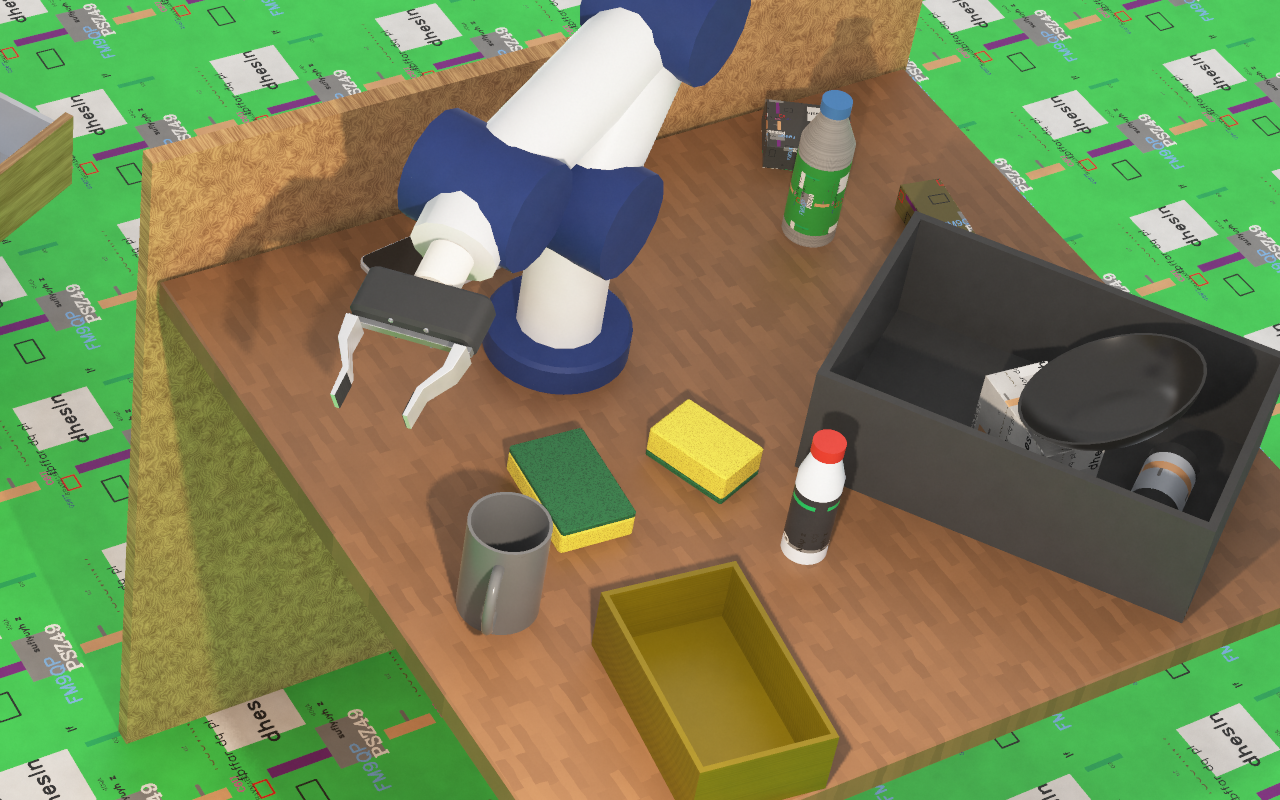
Operator: Let me know the depth of the bin at (713, 688). Report lengths in centimeters. A rough figure will do. Say it as you would aloud.
Robot: Two hundred eighty-nine centimetres
Operator: Let me know the depth of the surface at (649, 464). Report lengths in centimeters. A rough figure will do. Say it as you would aloud.
Robot: Three hundred eight centimetres
Operator: Let me know the depth of the bottle at (815, 499). Report lengths in centimeters. A rough figure will do. Say it as you would aloud.
Robot: Two hundred ninety-six centimetres
